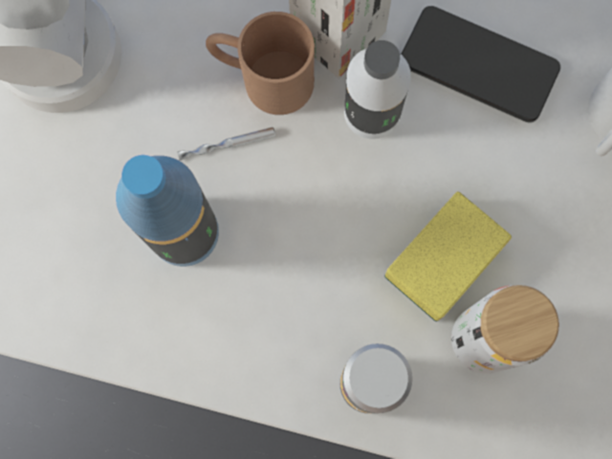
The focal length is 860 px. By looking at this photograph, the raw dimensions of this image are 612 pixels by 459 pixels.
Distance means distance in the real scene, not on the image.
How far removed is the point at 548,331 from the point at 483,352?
0.182ft

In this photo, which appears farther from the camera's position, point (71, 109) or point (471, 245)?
point (71, 109)

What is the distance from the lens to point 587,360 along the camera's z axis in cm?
79.1

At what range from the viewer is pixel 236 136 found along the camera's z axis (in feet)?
2.733

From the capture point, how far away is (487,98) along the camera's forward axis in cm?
83.7

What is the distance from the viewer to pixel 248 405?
78.6cm

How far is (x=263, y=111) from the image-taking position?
846 millimetres

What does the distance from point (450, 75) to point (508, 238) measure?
0.580 ft

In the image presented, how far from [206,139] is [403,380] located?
1.063ft

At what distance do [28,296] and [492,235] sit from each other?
43.7 centimetres

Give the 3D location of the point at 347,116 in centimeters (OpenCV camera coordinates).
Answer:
(4.0, -10.8, 82.2)

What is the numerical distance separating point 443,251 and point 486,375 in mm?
122

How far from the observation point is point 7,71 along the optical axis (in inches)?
30.27

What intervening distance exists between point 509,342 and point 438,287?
0.440 ft

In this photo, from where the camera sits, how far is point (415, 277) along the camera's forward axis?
77.4 centimetres

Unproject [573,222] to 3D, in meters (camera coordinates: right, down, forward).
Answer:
(0.255, -0.007, 0.819)

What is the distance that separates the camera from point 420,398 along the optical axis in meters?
0.786

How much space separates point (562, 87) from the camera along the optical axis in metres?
0.848

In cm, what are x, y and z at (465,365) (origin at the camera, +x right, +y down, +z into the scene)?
(14.5, 12.4, 78.5)
